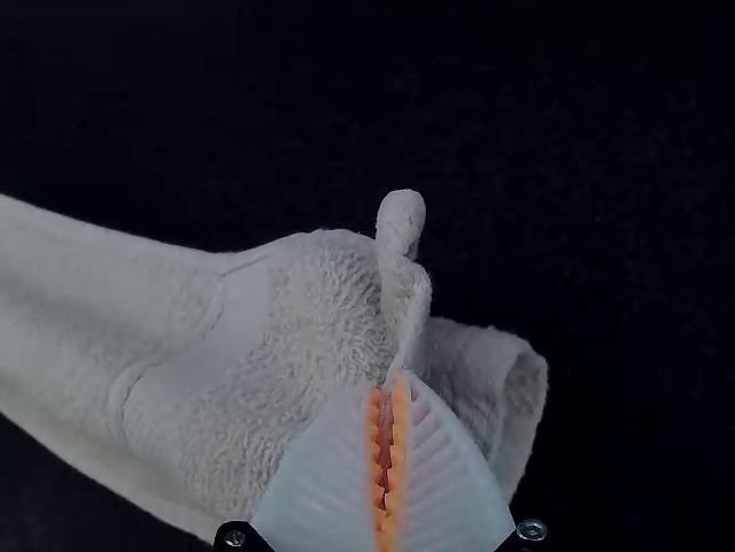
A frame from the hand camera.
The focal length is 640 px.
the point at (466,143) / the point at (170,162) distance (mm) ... 138
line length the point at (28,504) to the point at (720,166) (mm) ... 305
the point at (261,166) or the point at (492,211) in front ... point at (492,211)
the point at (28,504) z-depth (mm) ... 232
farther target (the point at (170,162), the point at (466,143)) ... point at (170,162)
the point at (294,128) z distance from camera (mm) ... 239
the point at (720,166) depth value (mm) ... 160
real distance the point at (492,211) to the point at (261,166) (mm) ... 97
